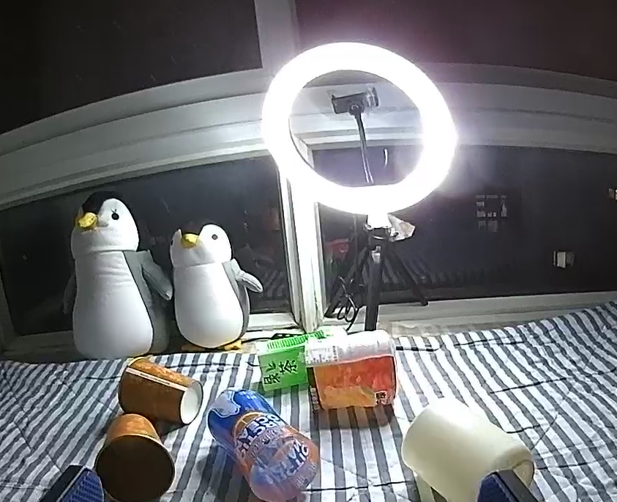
**How much distance separates the camera from the white cup at column 462, row 457?
(1) 30.4 centimetres
(2) 15.4 centimetres
(3) 59.9 centimetres**
(1) 30.4 centimetres

**What distance separates the orange drink bottle at column 266, row 448 from the camera?
(1) 18.5 centimetres
(2) 5.4 centimetres
(3) 34.2 centimetres
(4) 10.0 centimetres**
(3) 34.2 centimetres

**The spot at pixel column 316, row 139 or the green tea carton at column 284, row 364: which one is nearer the camera?
(1) the green tea carton at column 284, row 364
(2) the spot at pixel column 316, row 139**
(1) the green tea carton at column 284, row 364

**I'd like the distance from the camera to the spot at pixel column 89, row 423.
(1) 14.8 centimetres
(2) 8.0 centimetres
(3) 27.4 centimetres
(4) 50.6 centimetres**
(4) 50.6 centimetres

**Let me know the depth of the spot at pixel column 361, row 270.
(1) 157.5 centimetres
(2) 74.8 centimetres**
(2) 74.8 centimetres

**How far is the spot at pixel column 63, row 154 from me, looking through this camera?
(1) 74.6 centimetres
(2) 138.2 centimetres**
(1) 74.6 centimetres

